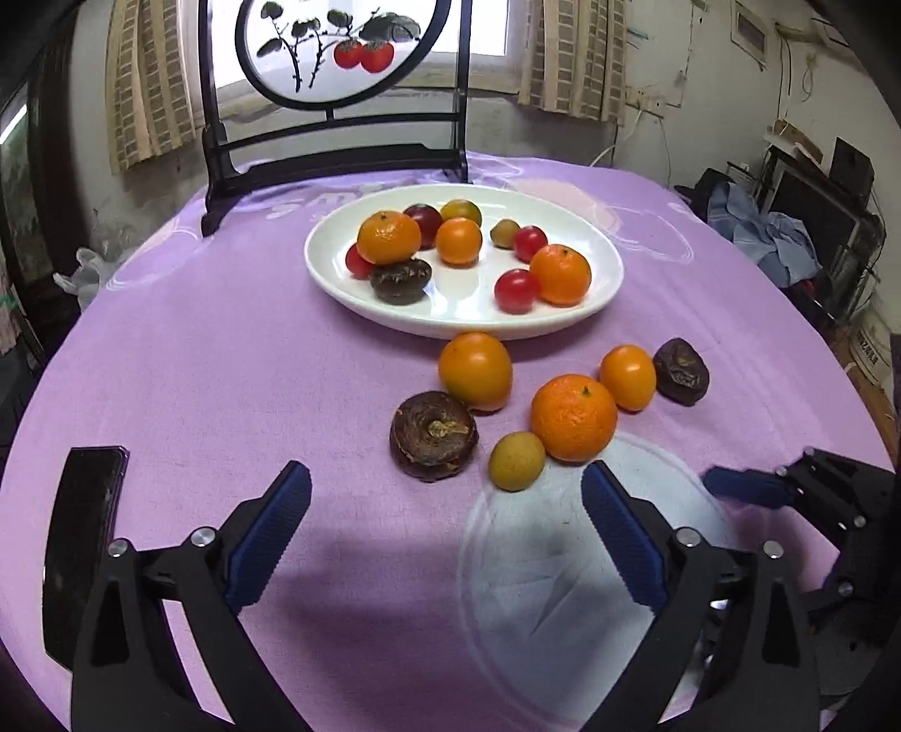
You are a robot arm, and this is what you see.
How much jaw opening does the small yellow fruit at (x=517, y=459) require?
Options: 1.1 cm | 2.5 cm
2.5 cm
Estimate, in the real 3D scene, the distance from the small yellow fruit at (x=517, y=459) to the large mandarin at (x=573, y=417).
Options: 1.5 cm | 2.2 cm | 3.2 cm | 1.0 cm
3.2 cm
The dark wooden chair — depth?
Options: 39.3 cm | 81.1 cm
39.3 cm
